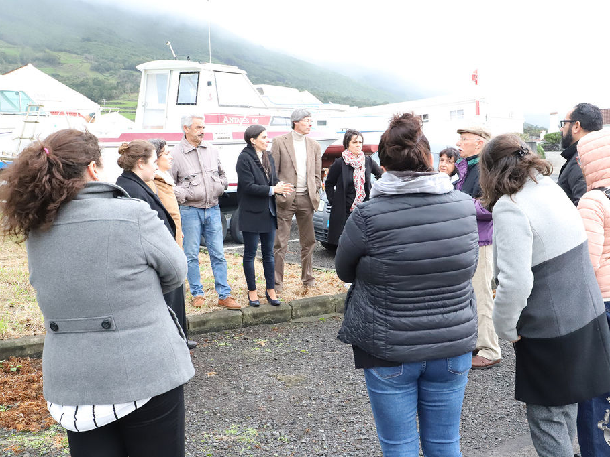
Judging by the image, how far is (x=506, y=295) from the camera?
2546 mm

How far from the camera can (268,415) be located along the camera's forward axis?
3.99 metres

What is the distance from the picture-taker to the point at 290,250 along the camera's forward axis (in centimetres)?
1036

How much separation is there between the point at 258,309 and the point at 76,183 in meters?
4.12

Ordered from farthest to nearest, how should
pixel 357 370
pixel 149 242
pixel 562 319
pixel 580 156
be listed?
1. pixel 357 370
2. pixel 580 156
3. pixel 562 319
4. pixel 149 242

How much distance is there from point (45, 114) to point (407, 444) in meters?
15.9

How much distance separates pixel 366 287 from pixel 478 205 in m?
2.35

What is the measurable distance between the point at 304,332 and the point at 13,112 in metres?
14.8

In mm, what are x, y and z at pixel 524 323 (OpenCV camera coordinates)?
(1047, 456, 2641)

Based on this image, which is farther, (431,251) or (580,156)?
(580,156)

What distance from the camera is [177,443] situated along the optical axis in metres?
2.28

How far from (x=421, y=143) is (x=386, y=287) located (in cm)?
67

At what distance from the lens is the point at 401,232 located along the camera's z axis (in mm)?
2340

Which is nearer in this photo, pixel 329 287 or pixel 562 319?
pixel 562 319

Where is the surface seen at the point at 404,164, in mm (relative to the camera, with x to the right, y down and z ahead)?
(447, -286, 2486)

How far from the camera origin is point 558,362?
2.60m

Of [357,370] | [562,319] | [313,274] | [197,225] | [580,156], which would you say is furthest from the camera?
[313,274]

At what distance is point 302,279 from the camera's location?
23.2 feet

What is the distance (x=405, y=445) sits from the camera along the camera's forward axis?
246cm

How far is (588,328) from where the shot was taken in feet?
8.55

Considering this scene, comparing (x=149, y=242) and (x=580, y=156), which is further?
(x=580, y=156)

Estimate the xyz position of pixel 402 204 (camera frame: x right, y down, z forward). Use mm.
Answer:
(417, -105, 2385)

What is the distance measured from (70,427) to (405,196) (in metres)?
1.62
